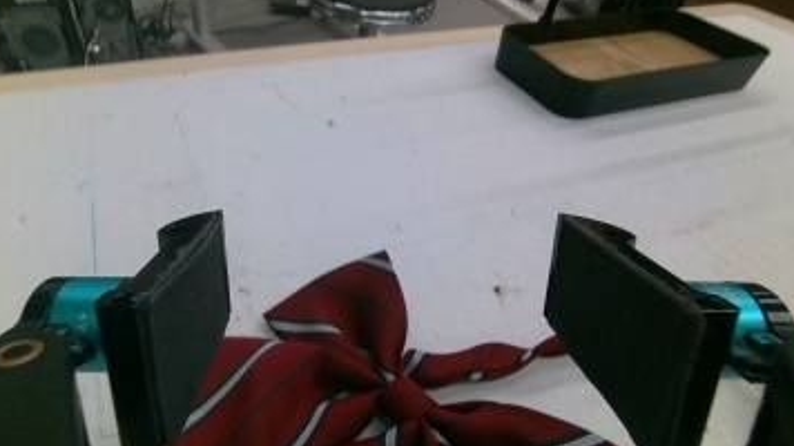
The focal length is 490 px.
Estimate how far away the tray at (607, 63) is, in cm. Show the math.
True size ≈ 20.9 cm
Edges: (508, 75), (763, 47)
Apparent size = sqrt((763 - 508)^2 + (75 - 47)^2) = 257 px
Depth = focal length * true size / apparent size = 490 * 20.9 / 257 = 39.8 cm
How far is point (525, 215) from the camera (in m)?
0.264
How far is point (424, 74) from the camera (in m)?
0.378
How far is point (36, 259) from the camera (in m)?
0.221
